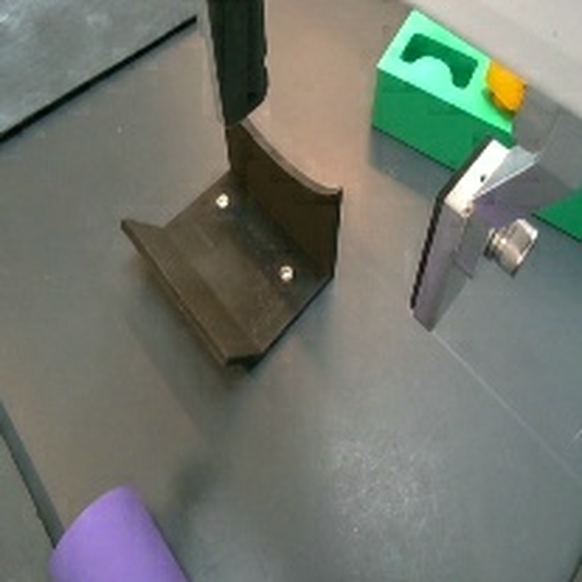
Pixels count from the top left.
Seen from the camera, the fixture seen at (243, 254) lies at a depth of three hundred forty-five millimetres.
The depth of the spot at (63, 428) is two hundred ninety-six millimetres.
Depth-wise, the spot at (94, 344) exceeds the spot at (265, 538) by fifty-six millimetres.
